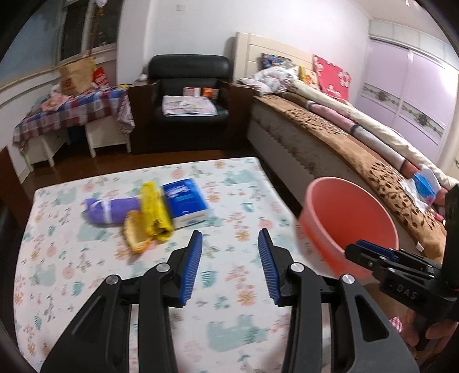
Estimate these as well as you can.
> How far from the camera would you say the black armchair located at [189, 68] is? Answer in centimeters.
132.4 cm.
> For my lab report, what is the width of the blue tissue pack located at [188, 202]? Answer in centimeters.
5.4 cm.
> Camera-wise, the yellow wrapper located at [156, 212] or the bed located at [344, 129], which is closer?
The yellow wrapper.
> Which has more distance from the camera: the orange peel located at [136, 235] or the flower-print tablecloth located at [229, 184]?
The flower-print tablecloth.
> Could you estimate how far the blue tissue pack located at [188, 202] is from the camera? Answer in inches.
9.6 in.
